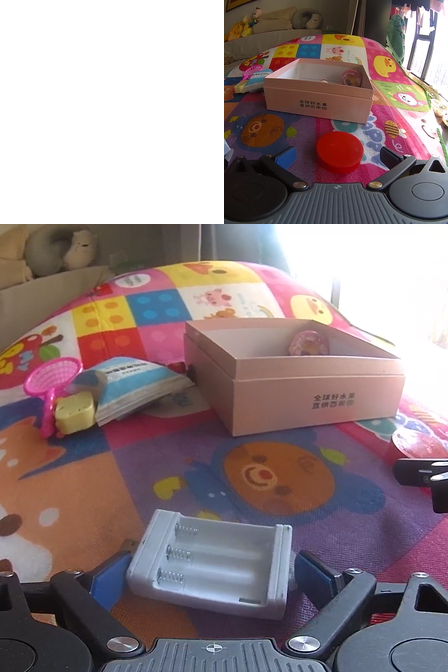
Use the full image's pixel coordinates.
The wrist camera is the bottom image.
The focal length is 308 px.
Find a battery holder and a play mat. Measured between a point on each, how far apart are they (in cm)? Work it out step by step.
Battery holder: pixel (212, 563), depth ~ 13.7 cm
Play mat: pixel (6, 497), depth ~ 19.8 cm
Offset in the image plane ~ 16.0 cm
Depth offset = 19.8 - 13.7 = 6.1 cm
Total distance = sqrt(offset in the image plane**2 + depth offset**2) = sqrt(16.0**2 + 6.1**2) = 17.1 cm
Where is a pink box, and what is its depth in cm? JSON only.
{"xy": [294, 386], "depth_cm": 23.7}
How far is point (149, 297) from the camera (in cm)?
46.5
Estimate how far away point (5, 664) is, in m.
0.045
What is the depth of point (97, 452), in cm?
24.3
